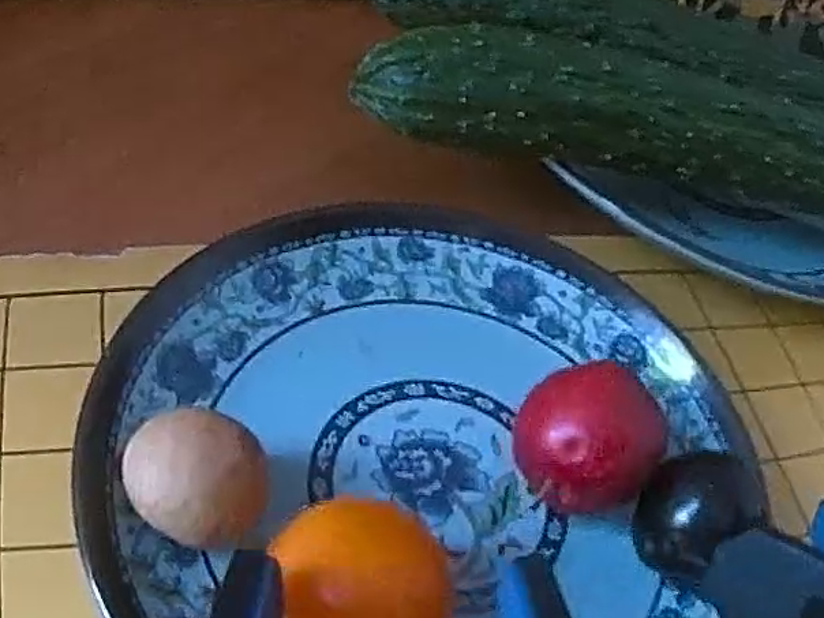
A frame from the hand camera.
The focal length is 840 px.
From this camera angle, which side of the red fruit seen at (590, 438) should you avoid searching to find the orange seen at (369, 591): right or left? Right
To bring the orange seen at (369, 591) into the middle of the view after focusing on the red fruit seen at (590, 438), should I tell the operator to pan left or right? Left
